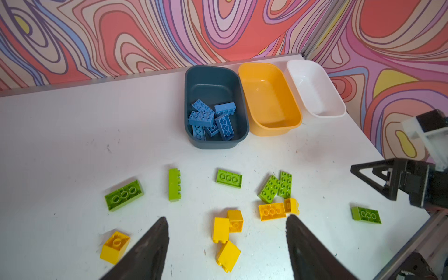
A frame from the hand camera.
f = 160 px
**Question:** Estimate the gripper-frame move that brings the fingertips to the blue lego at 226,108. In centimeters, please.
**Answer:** 0.8 centimeters right, 4.7 centimeters down, 38.5 centimeters forward.

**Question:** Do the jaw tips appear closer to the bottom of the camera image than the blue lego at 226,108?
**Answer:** Yes.

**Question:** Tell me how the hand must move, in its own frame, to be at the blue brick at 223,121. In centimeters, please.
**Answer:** 0.1 centimeters left, 6.6 centimeters down, 33.2 centimeters forward.

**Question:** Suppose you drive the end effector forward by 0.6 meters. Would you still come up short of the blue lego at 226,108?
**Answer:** No.

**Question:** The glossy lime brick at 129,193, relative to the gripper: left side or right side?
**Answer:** Left.

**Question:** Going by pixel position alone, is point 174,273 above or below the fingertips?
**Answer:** Below.

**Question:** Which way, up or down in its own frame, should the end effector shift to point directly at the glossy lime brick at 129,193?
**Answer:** Down.

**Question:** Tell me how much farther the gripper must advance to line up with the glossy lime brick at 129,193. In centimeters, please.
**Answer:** Around 18.6 centimeters.

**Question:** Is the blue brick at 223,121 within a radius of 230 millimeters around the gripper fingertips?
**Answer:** No.

